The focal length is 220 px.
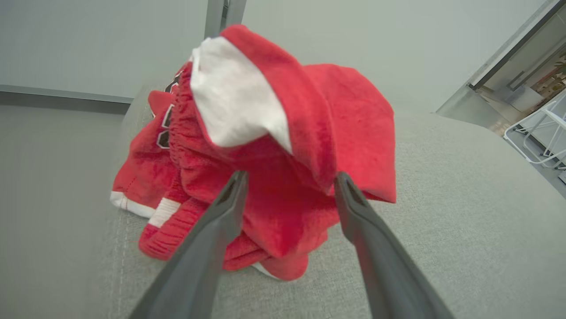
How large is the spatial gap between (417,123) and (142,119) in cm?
50.6

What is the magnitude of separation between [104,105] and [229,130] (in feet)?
2.450

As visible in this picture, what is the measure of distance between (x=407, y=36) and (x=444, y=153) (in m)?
0.461

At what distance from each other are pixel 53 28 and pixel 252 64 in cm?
62.9

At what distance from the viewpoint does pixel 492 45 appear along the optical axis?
2.549 feet

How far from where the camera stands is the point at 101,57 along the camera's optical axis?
1.648 ft

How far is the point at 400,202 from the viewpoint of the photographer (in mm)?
267

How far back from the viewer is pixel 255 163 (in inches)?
4.83

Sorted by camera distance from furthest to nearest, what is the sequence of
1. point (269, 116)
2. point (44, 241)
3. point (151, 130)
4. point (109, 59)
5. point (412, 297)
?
point (109, 59) > point (44, 241) > point (151, 130) > point (269, 116) > point (412, 297)

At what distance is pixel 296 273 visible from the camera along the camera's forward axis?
15.7 centimetres

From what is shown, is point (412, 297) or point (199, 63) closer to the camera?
point (412, 297)

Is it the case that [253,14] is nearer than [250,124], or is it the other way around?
[250,124]

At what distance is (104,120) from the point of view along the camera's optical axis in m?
0.600

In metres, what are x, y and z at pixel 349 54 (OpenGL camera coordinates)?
(0.206, 0.320, -0.670)

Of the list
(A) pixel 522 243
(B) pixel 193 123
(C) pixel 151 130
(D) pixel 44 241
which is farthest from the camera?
(D) pixel 44 241

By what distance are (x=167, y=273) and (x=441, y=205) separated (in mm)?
343

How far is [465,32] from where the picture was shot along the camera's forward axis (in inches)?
27.72

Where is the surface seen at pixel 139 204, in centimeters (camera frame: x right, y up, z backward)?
(-11.4, -3.7, -17.1)

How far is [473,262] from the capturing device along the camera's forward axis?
0.804 feet

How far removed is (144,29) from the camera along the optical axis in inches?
19.05

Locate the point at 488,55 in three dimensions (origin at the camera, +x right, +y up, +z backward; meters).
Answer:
(0.800, 0.400, -0.807)

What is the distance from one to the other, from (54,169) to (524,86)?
5.132 metres
